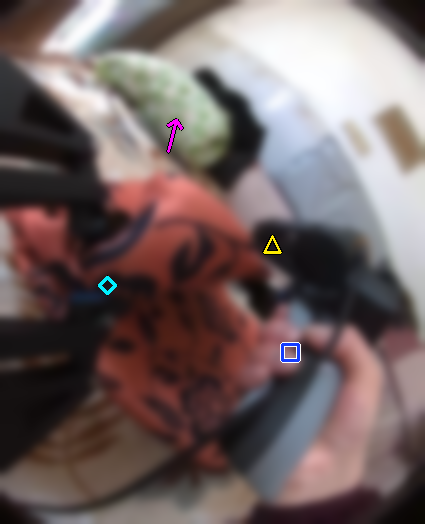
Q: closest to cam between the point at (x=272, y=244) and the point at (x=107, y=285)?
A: point at (x=107, y=285)
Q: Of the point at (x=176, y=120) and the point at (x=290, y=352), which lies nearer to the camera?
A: point at (x=290, y=352)
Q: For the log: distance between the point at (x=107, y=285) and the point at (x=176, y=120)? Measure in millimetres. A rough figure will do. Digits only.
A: 485
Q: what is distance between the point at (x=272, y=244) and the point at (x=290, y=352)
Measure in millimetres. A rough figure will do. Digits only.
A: 96
